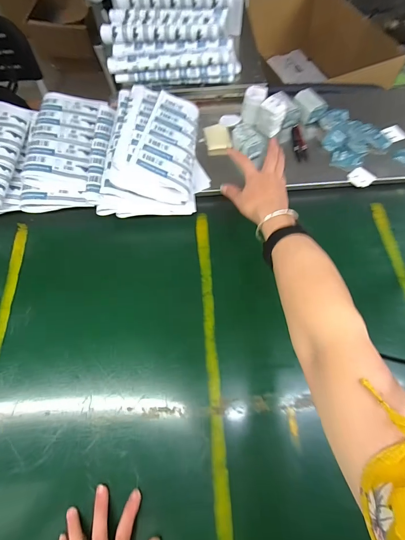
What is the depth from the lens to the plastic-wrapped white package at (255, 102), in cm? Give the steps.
Edge pixels: (261, 84), (244, 123)
Actual size across the view ≈ 9.0 cm
Size in the image = sqrt((261 - 244)^2 + (123 - 84)^2) = 43 px
Focal length ≈ 290 px
Depth = focal length * actual size / size in the image = 290 * 9.0 / 43 = 60.7 cm
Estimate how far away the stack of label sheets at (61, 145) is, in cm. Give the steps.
Edge pixels: (68, 95), (44, 212)
Actual size across the view ≈ 23.8 cm
Size in the image = sqrt((68 - 44)^2 + (212 - 95)^2) = 119 px
Depth = focal length * actual size / size in the image = 290 * 23.8 / 119 = 58.0 cm
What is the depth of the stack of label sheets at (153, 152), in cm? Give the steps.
Edge pixels: (138, 85), (138, 216)
Actual size across the view ≈ 24.9 cm
Size in the image = 216 - 85 = 131 px
Depth = focal length * actual size / size in the image = 290 * 24.9 / 131 = 55.1 cm
